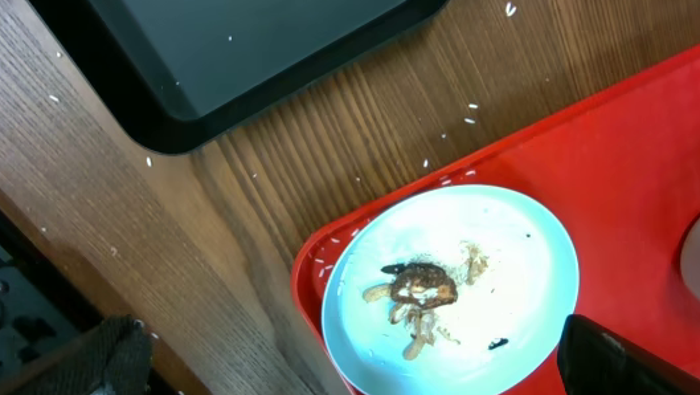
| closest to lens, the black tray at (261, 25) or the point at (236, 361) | The black tray at (261, 25). |
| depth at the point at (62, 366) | 0.071 meters. |
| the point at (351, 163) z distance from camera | 0.279 meters. |
